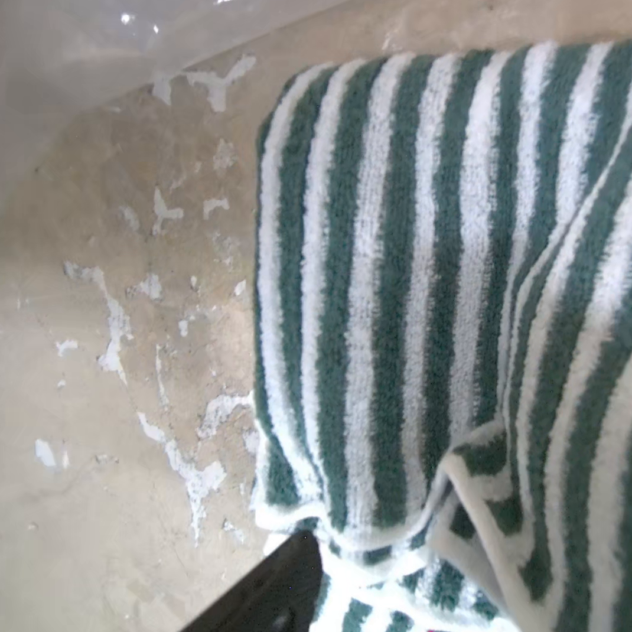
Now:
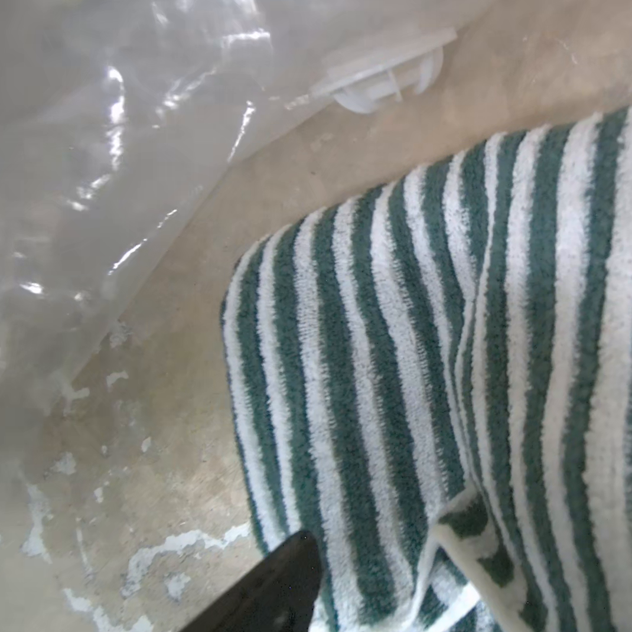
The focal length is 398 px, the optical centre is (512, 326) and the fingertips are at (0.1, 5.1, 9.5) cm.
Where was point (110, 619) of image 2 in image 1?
[182, 455]
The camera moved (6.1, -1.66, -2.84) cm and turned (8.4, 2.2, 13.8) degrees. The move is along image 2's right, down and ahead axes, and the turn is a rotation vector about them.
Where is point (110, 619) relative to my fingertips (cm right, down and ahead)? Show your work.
Match in image 1: (182, 455)
Lens distortion: small
Corrected for the turn = (182, 455) rotated by (-8.4, -2.2, -13.8) degrees = (181, 617)
Parallax in x = 181 - 110 = 71 px
Pixels from centre = 181 - 512 = -331 px
Depth = (focal length * move right - pixels from centre * move ahead) / parallax = (398 * 6.1 - (-331) * (-2.84)) / 71 = (2427.8 - 940.04) / 71 = 1487.76 / 71 = 21.0 cm
Right of the camera ≈ -21.3 cm
Down from the camera ≈ 14.5 cm
Offset = (right, down, depth) - fingertips = (-21.3, 14.5, 21.0) - (0.1, 5.1, 9.5) = (-21.4, 9.4, 11.5) cm
Between the fingers? no
